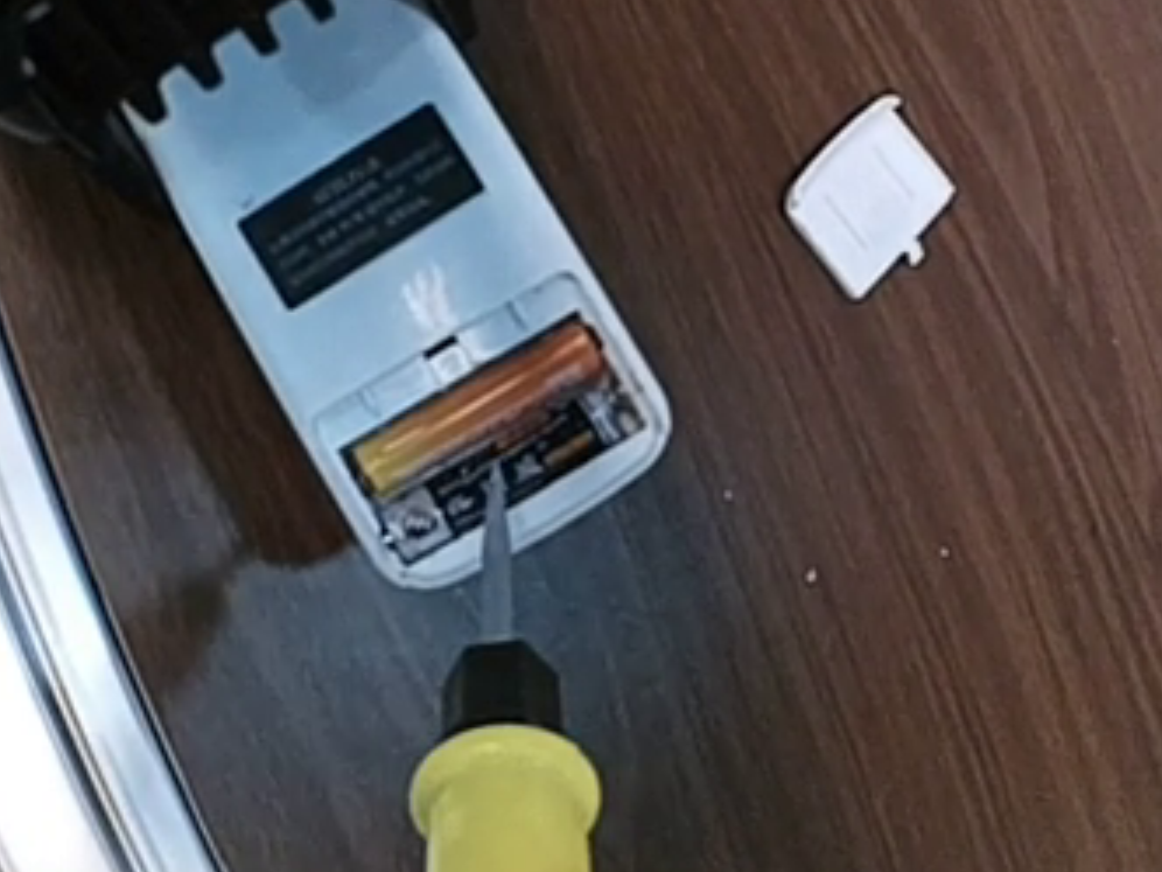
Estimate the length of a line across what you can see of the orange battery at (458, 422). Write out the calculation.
True span ≈ 4.3 cm
Endpoints: (363, 475), (599, 346)
Span in pixels = √((599 − 363)² + (475 − 346)²) = 269 px
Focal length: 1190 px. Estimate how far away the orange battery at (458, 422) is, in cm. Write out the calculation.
Distance from the camera = focal length × true span ÷ span in pixels = 1190 × 4.3 ÷ 269 = 19.0 cm
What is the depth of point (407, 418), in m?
0.189
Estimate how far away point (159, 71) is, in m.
0.088
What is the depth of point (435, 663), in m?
0.250
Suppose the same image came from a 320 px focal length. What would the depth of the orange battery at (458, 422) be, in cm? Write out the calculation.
Distance from the camera = focal length × true span ÷ span in pixels = 320 × 4.3 ÷ 269 = 5.1 cm
